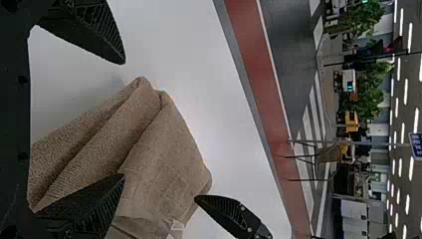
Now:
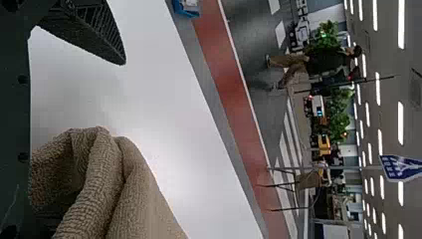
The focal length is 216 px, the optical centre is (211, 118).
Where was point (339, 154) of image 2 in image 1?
[368, 133]
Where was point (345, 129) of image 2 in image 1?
[377, 107]
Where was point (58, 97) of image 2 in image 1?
[137, 47]
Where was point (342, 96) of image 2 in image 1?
[379, 70]
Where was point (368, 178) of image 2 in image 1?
[397, 159]
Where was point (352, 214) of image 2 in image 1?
[375, 194]
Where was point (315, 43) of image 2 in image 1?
[353, 10]
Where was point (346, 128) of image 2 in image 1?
[379, 106]
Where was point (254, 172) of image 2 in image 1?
[274, 143]
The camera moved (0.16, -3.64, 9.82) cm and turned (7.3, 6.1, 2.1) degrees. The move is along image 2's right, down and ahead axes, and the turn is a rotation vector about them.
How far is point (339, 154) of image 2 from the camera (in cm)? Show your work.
In image 1: (368, 133)
Lens distortion: small
Corrected for the turn = (368, 133) rotated by (-7.3, -6.1, -2.1) degrees = (338, 154)
Parallax in x = 338 − 339 = -1 px, too small to triangulate
Depth ≈ 786.4 cm
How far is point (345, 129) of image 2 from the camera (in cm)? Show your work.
In image 1: (377, 107)
Lens distortion: small
Corrected for the turn = (377, 107) rotated by (-7.3, -6.1, -2.1) degrees = (343, 129)
Parallax in x = 343 − 345 = -2 px, too small to triangulate
Depth ≈ 778.2 cm
